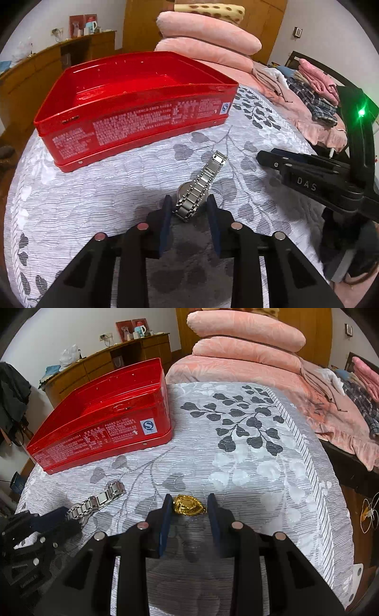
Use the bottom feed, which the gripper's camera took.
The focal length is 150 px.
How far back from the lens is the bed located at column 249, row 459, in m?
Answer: I'd estimate 0.15 m.
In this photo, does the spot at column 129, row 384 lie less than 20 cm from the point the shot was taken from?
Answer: no
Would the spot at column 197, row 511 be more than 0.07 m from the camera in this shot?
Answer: yes
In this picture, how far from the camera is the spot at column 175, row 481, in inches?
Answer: I'd say 5 in.
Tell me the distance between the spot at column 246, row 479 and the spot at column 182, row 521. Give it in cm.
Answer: Straight line: 7 cm.
